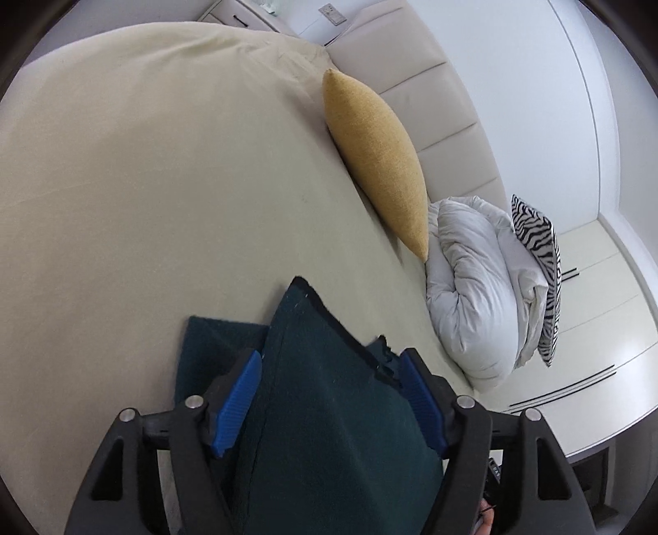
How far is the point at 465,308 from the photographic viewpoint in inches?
20.51

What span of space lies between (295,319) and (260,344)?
0.036 m

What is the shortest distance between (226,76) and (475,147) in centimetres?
147.7

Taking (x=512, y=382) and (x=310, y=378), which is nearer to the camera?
(x=310, y=378)

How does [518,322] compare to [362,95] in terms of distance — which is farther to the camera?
[518,322]

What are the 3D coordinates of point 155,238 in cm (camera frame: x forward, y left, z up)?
(11.8, 10.0, 2.5)

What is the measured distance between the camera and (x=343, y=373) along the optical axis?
21.5cm

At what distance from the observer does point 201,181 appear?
0.513 ft

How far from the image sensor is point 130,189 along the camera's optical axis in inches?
4.23

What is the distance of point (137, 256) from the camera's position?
106 millimetres

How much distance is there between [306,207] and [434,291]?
476mm

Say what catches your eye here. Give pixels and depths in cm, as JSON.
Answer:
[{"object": "zebra-print cushion", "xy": [543, 261], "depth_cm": 47.4}, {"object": "padded headboard", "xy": [411, 82], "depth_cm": 99.1}, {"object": "bundled white duvet", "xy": [473, 296], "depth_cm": 51.4}, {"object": "dark teal cloth", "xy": [321, 391], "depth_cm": 17.8}, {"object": "beige bed sheet", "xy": [123, 206], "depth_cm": 10.3}, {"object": "mustard cushion", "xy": [374, 161], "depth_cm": 37.3}]

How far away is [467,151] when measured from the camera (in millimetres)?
1181

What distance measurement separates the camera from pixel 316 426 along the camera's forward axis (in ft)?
0.530

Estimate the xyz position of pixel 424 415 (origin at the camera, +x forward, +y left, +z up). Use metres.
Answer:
(0.078, -0.034, -0.048)

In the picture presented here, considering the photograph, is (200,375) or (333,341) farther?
(333,341)

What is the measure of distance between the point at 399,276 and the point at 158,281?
1.325 ft

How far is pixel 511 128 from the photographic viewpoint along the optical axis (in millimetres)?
1092
